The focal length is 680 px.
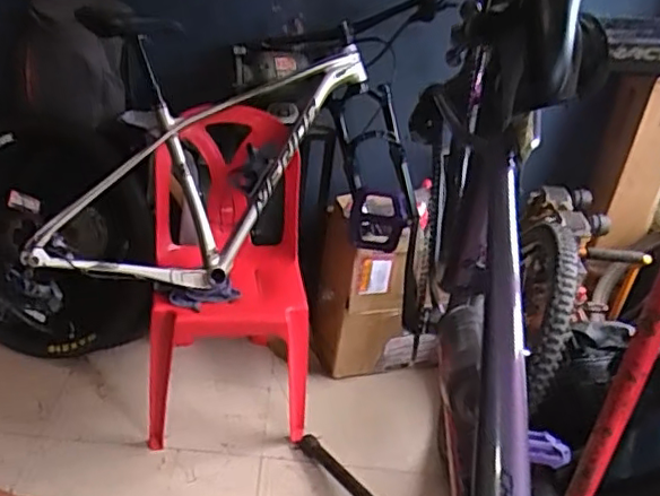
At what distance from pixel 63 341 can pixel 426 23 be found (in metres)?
1.345

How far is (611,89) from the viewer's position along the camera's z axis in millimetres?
1960

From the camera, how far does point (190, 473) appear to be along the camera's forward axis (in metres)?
1.719

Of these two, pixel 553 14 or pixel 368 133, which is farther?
pixel 368 133

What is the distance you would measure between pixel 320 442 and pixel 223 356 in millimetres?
432

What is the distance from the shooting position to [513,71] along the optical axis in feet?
2.288

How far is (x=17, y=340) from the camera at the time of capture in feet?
6.465

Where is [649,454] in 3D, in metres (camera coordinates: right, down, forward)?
(0.635, 0.412, 1.373)

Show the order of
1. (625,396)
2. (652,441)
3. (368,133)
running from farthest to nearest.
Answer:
(368,133) > (652,441) > (625,396)

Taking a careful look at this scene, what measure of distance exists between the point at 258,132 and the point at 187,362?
72.6cm

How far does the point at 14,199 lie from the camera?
1.878m

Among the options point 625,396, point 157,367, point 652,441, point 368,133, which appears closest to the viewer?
point 625,396

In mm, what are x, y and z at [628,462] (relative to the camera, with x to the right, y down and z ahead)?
(606, 436, 1397)

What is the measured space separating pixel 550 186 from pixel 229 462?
122.1cm

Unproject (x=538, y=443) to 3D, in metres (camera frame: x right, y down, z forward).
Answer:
(0.316, 0.297, 1.041)

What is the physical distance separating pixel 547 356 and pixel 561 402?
0.109 m

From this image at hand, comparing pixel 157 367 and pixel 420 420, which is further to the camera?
pixel 420 420

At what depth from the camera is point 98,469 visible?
1.686 meters

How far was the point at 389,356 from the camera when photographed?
2109 mm

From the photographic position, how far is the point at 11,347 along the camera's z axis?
1.982m

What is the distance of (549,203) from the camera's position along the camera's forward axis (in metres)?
2.007

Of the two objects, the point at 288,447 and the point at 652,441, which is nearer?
the point at 652,441

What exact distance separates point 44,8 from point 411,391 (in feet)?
4.815
